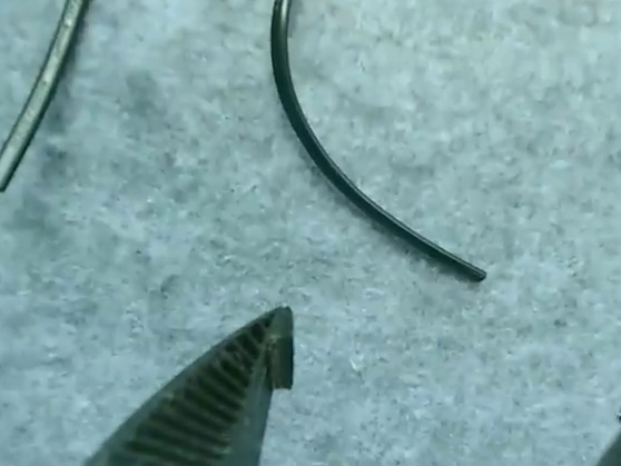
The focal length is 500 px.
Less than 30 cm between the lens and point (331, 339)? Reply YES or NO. YES.
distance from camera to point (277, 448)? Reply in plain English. The distance between the camera and point (277, 448) comes out to 14.5 cm.
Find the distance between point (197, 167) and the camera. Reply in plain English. From where the picture was taken, point (197, 167) is about 14.4 cm away.
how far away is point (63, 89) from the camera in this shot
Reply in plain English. Along the camera's viewing axis, point (63, 89) is 14.3 cm out.
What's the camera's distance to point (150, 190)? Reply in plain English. The photo places point (150, 190) at a depth of 14.4 cm.
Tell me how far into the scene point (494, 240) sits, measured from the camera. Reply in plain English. In camera coordinates, point (494, 240) has a depth of 14.8 cm.
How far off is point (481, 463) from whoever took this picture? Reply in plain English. The estimated depth of point (481, 463) from the camera is 14.7 cm.
